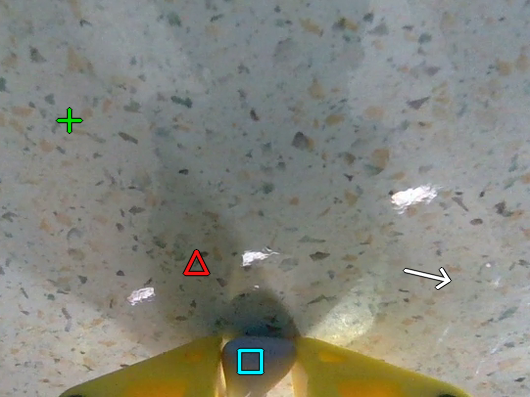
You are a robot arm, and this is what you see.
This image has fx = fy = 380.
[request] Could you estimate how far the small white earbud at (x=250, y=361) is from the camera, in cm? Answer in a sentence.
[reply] The small white earbud at (x=250, y=361) has a depth from the camera of 7.8 cm.
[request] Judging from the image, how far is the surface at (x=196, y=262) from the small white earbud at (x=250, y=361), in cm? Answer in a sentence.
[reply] distance from the surface at (x=196, y=262) to the small white earbud at (x=250, y=361) is roughly 2.4 cm
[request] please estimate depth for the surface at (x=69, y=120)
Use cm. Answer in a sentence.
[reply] Seen from the camera, the surface at (x=69, y=120) lies at a depth of 6.6 cm.
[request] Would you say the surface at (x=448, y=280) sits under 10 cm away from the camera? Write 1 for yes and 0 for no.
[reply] 1
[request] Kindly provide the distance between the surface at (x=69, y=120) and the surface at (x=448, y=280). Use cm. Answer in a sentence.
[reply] The actual distance between the surface at (x=69, y=120) and the surface at (x=448, y=280) is close to 8.0 cm.
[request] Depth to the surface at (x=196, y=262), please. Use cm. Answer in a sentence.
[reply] The z-distance from the camera to the surface at (x=196, y=262) is 7.9 cm.
